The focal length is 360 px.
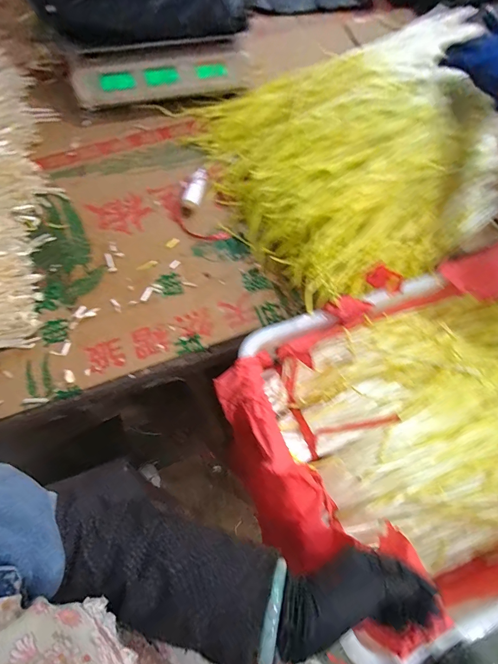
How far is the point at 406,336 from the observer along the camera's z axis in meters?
0.568

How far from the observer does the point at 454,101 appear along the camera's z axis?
22.22 inches

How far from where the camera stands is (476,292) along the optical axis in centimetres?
53.4

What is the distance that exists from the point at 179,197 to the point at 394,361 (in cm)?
45.1

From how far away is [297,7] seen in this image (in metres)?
0.898

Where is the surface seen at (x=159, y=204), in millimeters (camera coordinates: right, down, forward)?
(-157, -221, 651)

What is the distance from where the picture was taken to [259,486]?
431mm

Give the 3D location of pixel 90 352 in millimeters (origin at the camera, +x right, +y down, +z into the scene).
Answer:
(-234, 33, 529)

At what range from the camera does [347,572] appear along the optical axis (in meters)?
0.277

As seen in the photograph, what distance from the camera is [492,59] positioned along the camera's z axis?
0.535 metres

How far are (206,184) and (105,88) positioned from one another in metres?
0.263

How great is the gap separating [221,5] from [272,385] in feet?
2.052

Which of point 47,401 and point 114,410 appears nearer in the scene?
point 47,401

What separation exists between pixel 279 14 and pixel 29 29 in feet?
1.849

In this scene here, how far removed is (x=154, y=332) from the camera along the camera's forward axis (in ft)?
1.788

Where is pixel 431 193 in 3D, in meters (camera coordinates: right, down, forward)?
(0.272, -0.204, 0.546)

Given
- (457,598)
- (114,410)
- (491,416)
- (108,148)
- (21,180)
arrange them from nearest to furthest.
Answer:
(457,598) < (491,416) < (21,180) < (108,148) < (114,410)

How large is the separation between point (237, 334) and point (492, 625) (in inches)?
18.29

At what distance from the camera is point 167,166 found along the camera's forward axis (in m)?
0.689

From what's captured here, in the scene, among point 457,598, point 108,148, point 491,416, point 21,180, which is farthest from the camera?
point 108,148

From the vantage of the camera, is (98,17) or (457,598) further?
(98,17)

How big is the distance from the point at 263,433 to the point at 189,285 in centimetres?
27.3

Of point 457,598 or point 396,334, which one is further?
point 396,334
